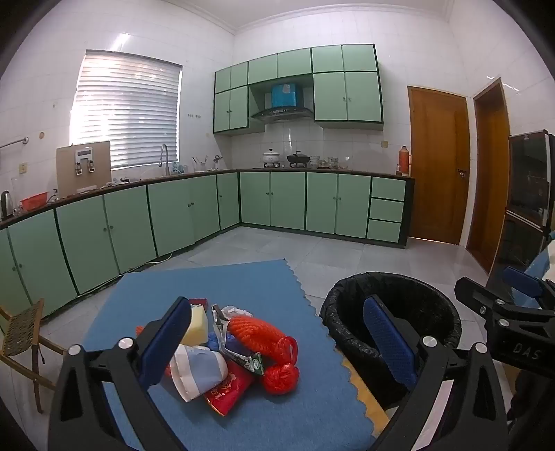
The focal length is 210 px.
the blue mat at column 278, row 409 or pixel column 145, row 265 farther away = Pixel column 145, row 265.
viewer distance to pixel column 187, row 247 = 7.0 feet.
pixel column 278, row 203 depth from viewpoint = 8.2 feet.
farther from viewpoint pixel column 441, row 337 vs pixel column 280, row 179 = Pixel column 280, row 179.
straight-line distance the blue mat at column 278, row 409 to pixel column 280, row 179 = 7.7 feet.
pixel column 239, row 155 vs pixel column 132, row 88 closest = Pixel column 132, row 88.
